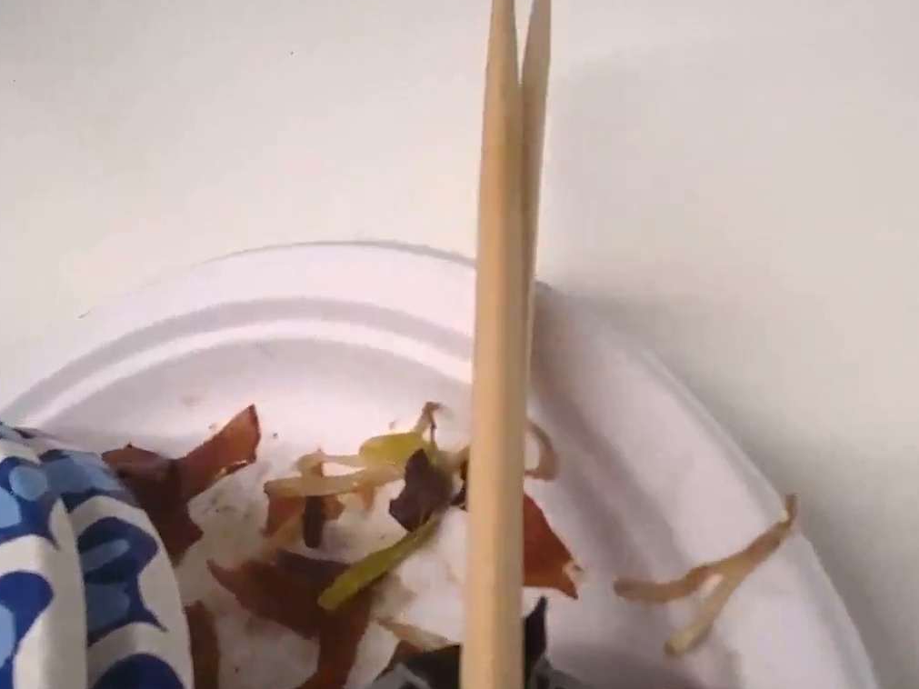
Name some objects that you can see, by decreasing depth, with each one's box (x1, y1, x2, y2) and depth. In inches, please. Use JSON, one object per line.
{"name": "brown food scrap", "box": [105, 405, 260, 560], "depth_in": 7.6}
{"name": "brown food scrap", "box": [207, 552, 347, 641], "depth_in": 6.6}
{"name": "brown food scrap", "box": [387, 450, 455, 532], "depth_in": 6.4}
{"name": "brown food scrap", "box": [455, 482, 581, 599], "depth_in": 5.7}

